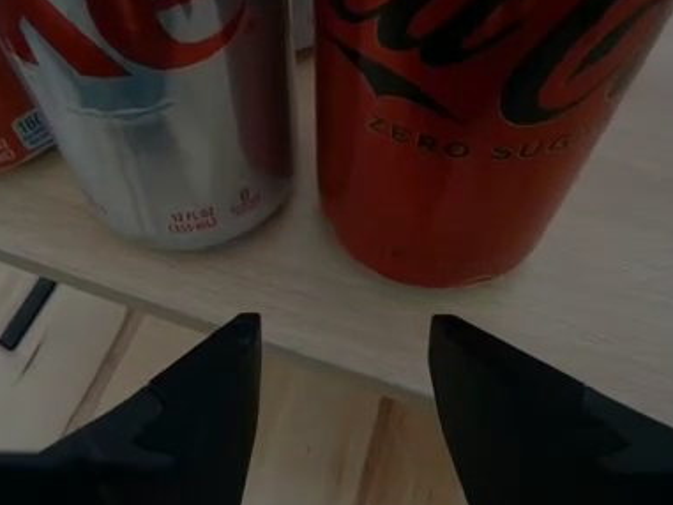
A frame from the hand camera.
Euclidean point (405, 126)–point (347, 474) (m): 0.213
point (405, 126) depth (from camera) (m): 0.105
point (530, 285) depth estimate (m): 0.166
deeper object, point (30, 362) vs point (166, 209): point (30, 362)
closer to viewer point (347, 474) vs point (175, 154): point (175, 154)
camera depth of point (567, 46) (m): 0.086
